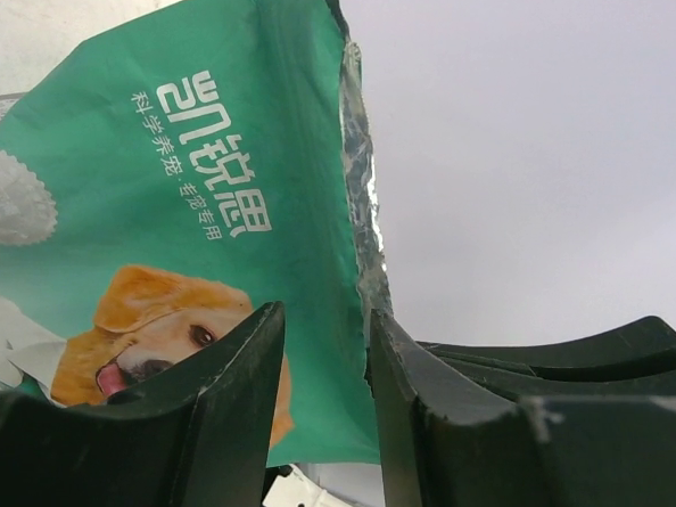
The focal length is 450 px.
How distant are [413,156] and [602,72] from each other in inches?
9.98

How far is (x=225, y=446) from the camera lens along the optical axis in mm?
81

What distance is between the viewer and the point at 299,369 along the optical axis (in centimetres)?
20.2

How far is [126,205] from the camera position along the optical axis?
170 millimetres

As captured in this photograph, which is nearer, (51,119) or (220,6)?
(220,6)

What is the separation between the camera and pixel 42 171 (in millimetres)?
161

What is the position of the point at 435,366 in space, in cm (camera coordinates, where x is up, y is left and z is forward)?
(-2.4, -2.1, 9.4)

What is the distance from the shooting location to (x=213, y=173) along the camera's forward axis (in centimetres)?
16.1

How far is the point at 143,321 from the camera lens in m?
0.203

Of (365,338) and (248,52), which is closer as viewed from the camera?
(248,52)

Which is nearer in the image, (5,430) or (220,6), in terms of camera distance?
(5,430)

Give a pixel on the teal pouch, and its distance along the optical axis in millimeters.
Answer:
[205, 156], 156 millimeters

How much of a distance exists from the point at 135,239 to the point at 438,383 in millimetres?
144

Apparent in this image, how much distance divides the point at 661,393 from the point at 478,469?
13.5 centimetres

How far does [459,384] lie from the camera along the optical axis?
8.4 cm

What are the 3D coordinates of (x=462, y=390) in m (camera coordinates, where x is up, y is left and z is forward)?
(-0.025, -0.023, 0.081)

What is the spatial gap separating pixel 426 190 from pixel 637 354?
1.703 ft

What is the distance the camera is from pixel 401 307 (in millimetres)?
712
